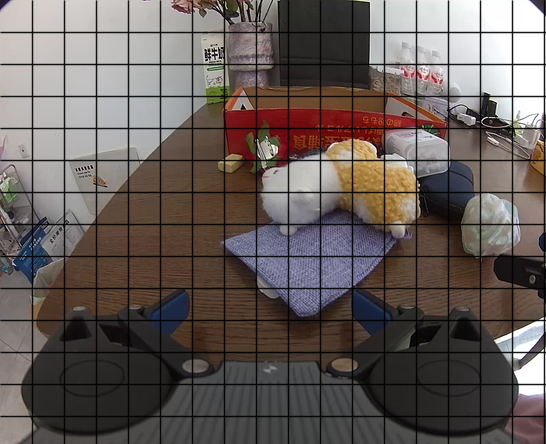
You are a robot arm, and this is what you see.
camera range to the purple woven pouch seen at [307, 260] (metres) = 0.19
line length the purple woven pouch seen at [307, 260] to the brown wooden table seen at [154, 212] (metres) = 0.18
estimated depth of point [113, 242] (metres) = 0.22
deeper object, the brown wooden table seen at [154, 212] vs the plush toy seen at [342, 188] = brown wooden table
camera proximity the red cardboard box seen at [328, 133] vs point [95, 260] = point [95, 260]
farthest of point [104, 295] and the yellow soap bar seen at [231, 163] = yellow soap bar seen at [231, 163]
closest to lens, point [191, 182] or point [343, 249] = point [343, 249]
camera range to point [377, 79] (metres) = 0.61
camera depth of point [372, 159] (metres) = 0.20
